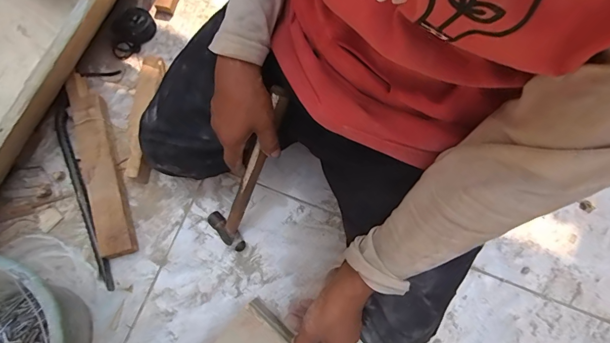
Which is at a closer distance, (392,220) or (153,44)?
(392,220)

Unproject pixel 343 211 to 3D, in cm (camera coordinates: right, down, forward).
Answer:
(5.2, 5.5, 50.6)

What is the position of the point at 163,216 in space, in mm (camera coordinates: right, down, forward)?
(-248, 79, 644)

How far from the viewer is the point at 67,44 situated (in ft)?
1.90

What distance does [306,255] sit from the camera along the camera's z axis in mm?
633

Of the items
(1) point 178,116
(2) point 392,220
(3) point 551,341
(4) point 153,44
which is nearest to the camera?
(2) point 392,220

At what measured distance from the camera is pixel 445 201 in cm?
35.6

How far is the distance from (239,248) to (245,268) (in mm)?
40

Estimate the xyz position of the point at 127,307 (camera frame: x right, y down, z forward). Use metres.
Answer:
(-0.295, 0.226, 0.604)

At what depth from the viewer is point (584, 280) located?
0.62 metres

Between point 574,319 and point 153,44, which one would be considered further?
point 153,44

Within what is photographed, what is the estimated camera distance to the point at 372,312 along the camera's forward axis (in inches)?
19.04

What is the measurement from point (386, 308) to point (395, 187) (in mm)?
156

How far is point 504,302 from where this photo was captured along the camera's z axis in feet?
2.01

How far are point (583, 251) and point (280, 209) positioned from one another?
525mm

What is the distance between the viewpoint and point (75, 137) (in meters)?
0.65

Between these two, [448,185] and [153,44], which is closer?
[448,185]

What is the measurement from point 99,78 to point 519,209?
72.6cm

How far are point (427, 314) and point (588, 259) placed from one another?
1.199 ft

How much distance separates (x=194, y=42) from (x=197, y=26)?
0.25 m

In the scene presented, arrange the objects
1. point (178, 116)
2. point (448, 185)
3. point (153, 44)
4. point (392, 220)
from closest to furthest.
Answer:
1. point (448, 185)
2. point (392, 220)
3. point (178, 116)
4. point (153, 44)

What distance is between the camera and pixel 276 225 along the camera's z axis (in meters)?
0.65

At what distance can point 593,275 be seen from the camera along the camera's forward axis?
0.62 metres
